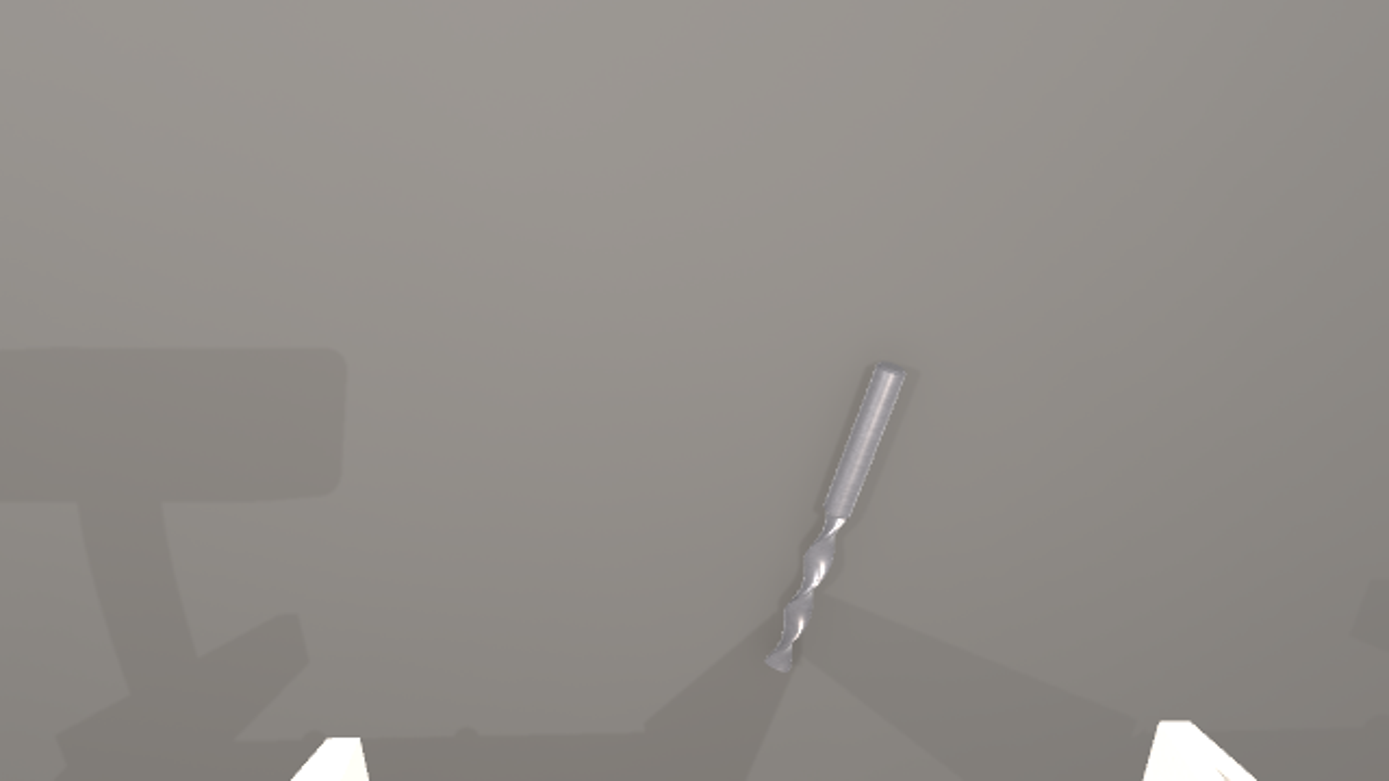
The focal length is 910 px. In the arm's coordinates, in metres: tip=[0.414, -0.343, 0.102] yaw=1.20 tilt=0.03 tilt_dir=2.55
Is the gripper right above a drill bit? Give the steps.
Drill bit: pixel (840, 502)
Spot straight below the gripper: (726, 475)
Offset right in the picture ≈ 0.025 m
Offset up in the picture ≈ -0.003 m
Picture right, in the arm's axes = (cos(yaw), sin(yaw)) = (cos(1.20), sin(1.20)) = (0.362, 0.932)
Picture up, in the arm's axes = (-sin(yaw), cos(yaw)) = (-0.932, 0.362)
Move = offset right × picture right + offset up × picture up = 0.025 × (0.362, 0.932) + (-0.003) × (-0.932, 0.362) = (0.012, 0.022) m
Target = tip + move = (0.414, -0.343) + (0.012, 0.022) = (0.426, -0.321) m
Length of the move = √(0.012² + 0.022²) = 0.025 m
Lined up (within 0.02 m)? 0.025 ≥ 0.02, so no
